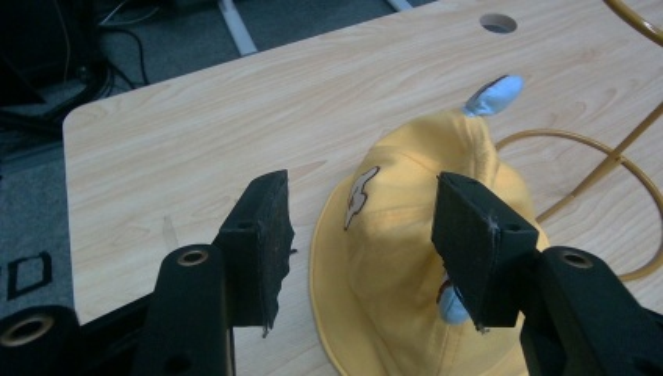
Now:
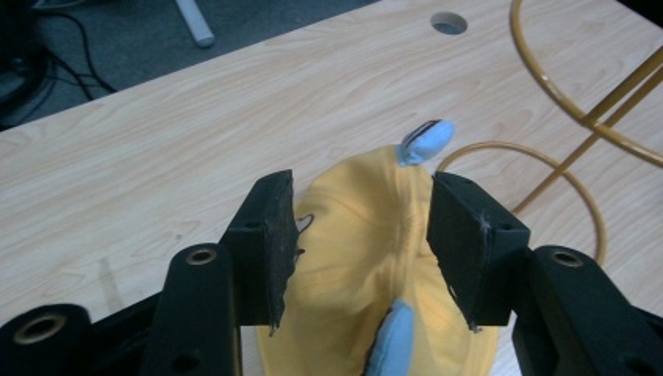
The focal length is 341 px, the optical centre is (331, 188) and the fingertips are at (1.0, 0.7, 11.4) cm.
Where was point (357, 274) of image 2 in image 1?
[428, 210]
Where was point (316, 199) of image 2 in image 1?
[380, 155]
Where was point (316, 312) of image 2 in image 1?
[389, 244]
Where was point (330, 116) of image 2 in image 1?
[382, 101]
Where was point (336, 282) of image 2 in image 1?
[408, 218]
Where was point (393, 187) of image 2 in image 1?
[463, 133]
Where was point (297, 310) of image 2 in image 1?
[366, 246]
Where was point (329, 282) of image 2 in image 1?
[400, 218]
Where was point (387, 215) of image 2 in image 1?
[456, 161]
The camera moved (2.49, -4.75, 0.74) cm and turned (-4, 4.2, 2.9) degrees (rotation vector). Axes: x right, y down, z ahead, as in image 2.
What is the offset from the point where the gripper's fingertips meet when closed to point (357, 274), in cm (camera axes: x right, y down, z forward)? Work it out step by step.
In image 1: (428, 210)
Lens distortion: small
With the camera's turn undone = (428, 210) rotated by (4, -4.2, -2.9) degrees = (402, 182)
Disparity in y = 182 - 274 = -92 px
Pixels from centre = 182 - 188 = -6 px
Depth = (focal length · move down - pixels from centre · move ahead) / disparity = (341 · (-4.75) - (-6) · 0.74) / (-92) = (-1619.75 - (-4.44)) / (-92) = -1615.31 / (-92) = 17.6 cm
Right of the camera = (x - centre x) · depth / focal length = (357 - 331) · 17.6 / 341 = 1.3 cm
Down from the camera = (y - centre y) · depth / focal length = (274 - 188) · 17.6 / 341 = 4.4 cm
Offset = (right, down, depth) - fingertips = (1.3, 4.4, 17.6) - (1.0, 0.7, 11.4) = (0.3, 3.7, 6.2) cm
If I closed now, would that point be between the fingertips? no
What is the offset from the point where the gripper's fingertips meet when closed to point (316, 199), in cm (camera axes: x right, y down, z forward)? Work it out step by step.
In image 1: (380, 155)
Lens distortion: small
With the camera's turn undone = (380, 155) rotated by (4, -4.2, -2.9) degrees = (353, 129)
Disparity in y = 129 - 199 = -70 px
Pixels from centre = 129 - 188 = -59 px
Depth = (focal length · move down - pixels from centre · move ahead) / disparity = (341 · (-4.75) - (-59) · 0.74) / (-70) = (-1619.75 - (-43.66)) / (-70) = -1576.09 / (-70) = 22.5 cm
Right of the camera = (x - centre x) · depth / focal length = (316 - 331) · 22.5 / 341 = -1.0 cm
Down from the camera = (y - centre y) · depth / focal length = (199 - 188) · 22.5 / 341 = 0.7 cm
Offset = (right, down, depth) - fingertips = (-1.0, 0.7, 22.5) - (1.0, 0.7, 11.4) = (-2.0, 0.0, 11.1) cm
If I closed now, would that point be between the fingertips? no
